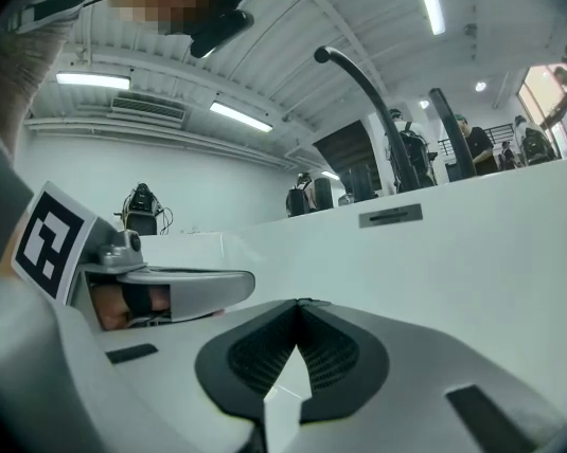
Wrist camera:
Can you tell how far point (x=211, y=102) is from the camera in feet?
7.2
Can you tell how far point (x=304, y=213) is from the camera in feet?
1.4
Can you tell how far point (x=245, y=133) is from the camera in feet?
10.7
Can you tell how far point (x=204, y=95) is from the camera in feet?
6.7
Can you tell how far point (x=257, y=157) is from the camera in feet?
12.1
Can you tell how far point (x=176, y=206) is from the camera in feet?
9.0
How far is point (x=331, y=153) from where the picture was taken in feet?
12.5
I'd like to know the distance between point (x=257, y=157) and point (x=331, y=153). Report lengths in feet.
6.2
